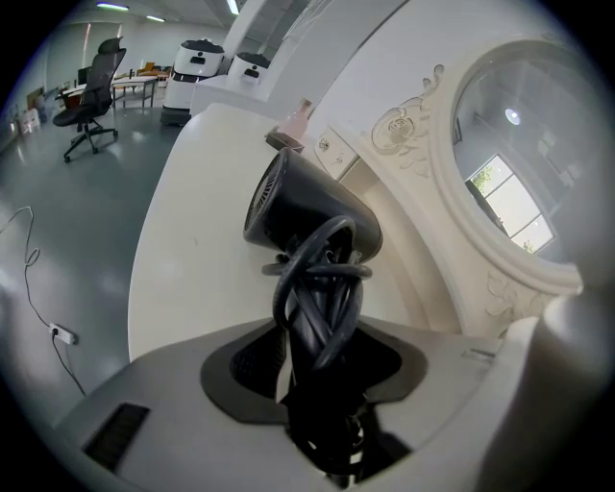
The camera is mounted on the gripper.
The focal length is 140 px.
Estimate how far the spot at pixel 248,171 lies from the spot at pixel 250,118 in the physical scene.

around 261 mm

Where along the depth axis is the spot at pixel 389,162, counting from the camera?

around 309 mm

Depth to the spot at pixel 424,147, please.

around 236 mm

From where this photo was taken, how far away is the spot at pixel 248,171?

around 182 mm

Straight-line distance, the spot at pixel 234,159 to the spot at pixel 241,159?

around 11 mm

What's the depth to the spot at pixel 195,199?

around 122 mm

